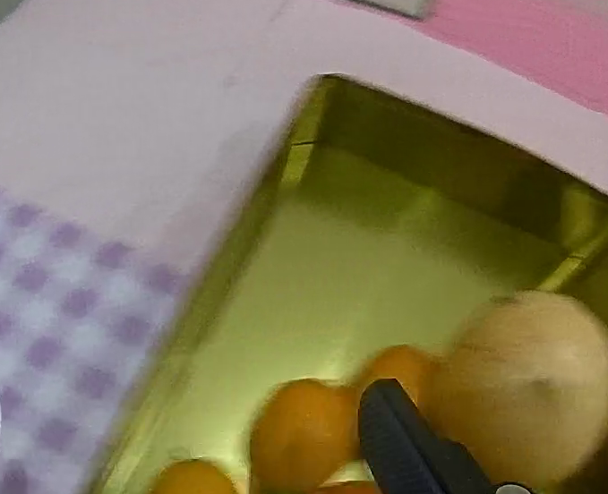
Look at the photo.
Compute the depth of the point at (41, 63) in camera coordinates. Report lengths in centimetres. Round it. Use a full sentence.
The picture puts the point at (41, 63) at a depth of 29 cm.
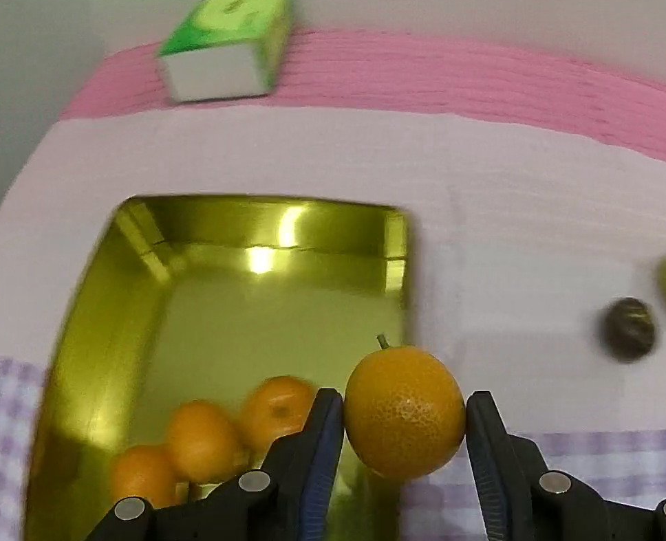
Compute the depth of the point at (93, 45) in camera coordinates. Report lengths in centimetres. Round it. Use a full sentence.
The picture puts the point at (93, 45) at a depth of 44 cm.
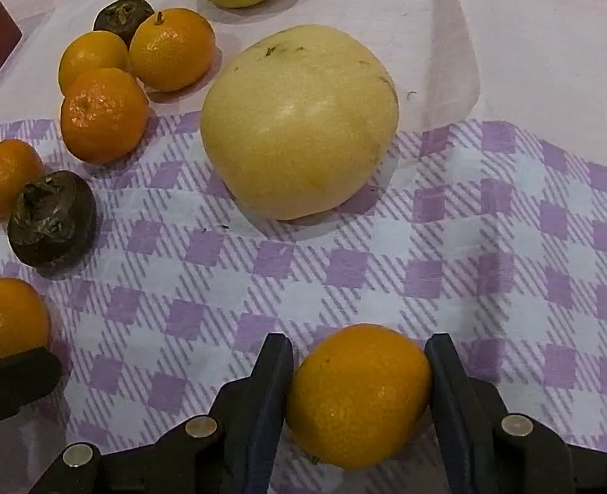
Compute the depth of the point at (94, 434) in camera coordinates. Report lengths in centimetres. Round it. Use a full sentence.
The picture puts the point at (94, 434) at a depth of 13 cm.
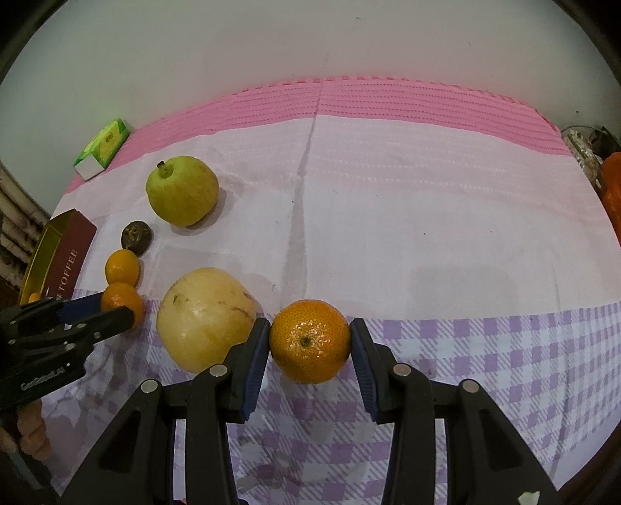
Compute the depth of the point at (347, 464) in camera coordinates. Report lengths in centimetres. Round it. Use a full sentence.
The picture puts the point at (347, 464) at a depth of 10 cm.
